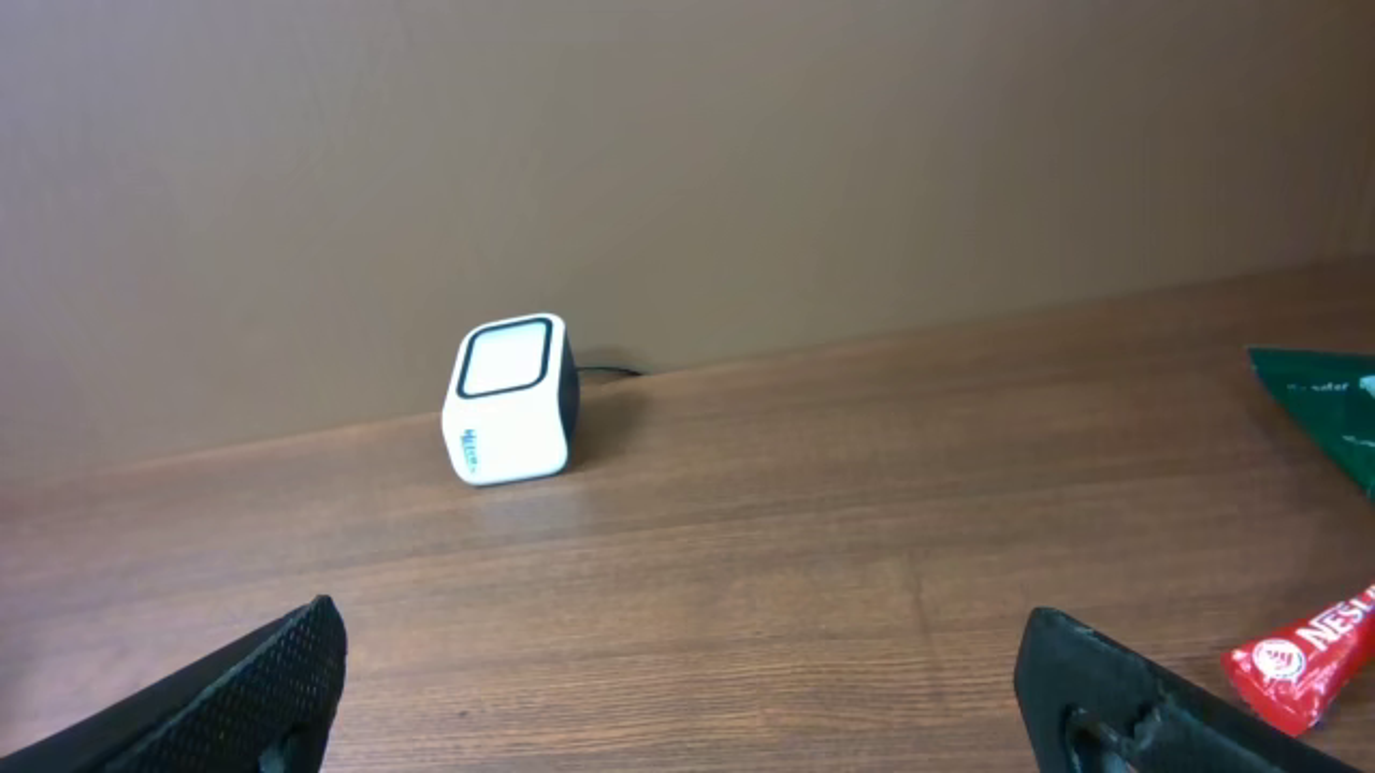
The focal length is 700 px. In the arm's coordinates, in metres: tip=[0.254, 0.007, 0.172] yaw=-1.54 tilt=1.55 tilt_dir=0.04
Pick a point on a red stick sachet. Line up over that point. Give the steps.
Red stick sachet: at (1292, 668)
Spot straight below the gripper: below the image
Offset right in the image: about 0.196 m
Offset up in the image: about 0.118 m
Image right, in the arm's axes = (cos(yaw), sin(yaw)) = (cos(-1.54), sin(-1.54)) = (0.031, -1.000)
Image up, in the arm's axes = (-sin(yaw), cos(yaw)) = (1.000, 0.031)
Move = offset right * image right + offset up * image up = 0.196 * (0.031, -1.000) + 0.118 * (1.000, 0.031) = (0.124, -0.192) m
Target = tip + move = (0.254, 0.007) + (0.124, -0.192) = (0.378, -0.185) m
Length of the move = sqrt(0.124^2 + (-0.192)^2) = 0.229 m
Lined up to begin with (within 0.02 m)? 0.229 >= 0.02, so no
